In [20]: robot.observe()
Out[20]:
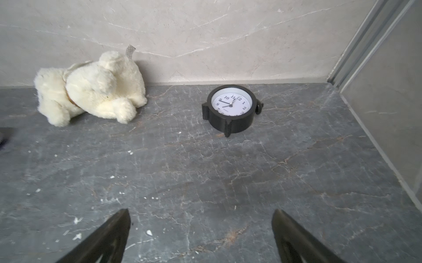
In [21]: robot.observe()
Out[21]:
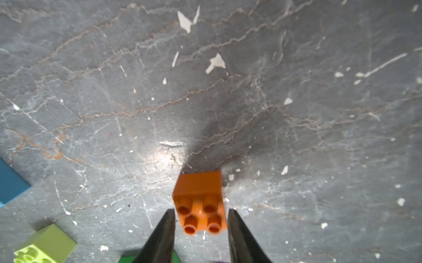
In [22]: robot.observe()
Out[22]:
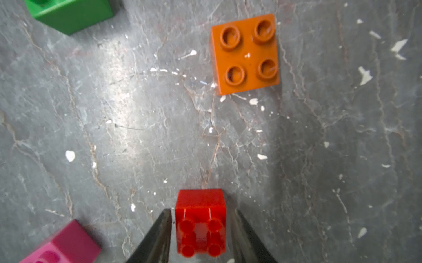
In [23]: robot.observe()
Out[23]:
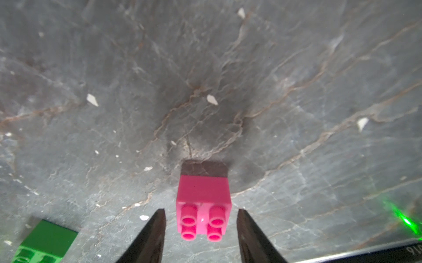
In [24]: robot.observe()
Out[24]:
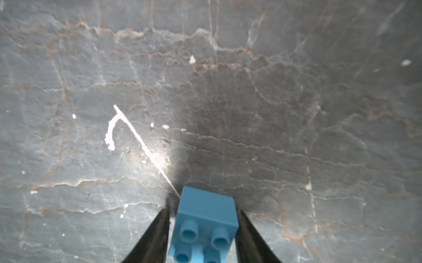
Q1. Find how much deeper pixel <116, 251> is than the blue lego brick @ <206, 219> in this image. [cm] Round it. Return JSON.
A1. {"value_cm": 4}

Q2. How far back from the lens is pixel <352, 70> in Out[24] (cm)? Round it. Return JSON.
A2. {"value_cm": 7}

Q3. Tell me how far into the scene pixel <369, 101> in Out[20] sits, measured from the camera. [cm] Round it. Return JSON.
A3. {"value_cm": 32}

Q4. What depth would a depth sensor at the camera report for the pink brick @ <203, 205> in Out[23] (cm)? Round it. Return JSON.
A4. {"value_cm": 8}

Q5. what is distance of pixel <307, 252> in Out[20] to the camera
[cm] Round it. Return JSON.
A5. {"value_cm": 6}

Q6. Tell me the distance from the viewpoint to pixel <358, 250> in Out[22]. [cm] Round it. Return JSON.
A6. {"value_cm": 12}

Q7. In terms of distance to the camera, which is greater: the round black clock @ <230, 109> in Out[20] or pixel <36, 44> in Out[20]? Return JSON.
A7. {"value": "pixel <36, 44> in Out[20]"}

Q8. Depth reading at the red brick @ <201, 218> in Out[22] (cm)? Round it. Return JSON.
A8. {"value_cm": 9}

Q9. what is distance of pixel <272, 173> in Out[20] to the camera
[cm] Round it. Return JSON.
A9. {"value_cm": 26}

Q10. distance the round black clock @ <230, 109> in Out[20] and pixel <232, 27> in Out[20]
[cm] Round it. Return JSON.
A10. {"value_cm": 19}

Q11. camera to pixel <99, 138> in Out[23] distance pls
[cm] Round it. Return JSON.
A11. {"value_cm": 9}

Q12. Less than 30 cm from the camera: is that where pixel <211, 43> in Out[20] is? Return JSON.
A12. {"value": false}

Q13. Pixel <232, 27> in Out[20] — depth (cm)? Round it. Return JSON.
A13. {"value_cm": 34}

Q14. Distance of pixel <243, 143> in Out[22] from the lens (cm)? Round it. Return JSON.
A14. {"value_cm": 10}

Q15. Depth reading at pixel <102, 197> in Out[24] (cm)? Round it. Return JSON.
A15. {"value_cm": 10}

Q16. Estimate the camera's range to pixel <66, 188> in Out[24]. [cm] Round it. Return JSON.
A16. {"value_cm": 10}

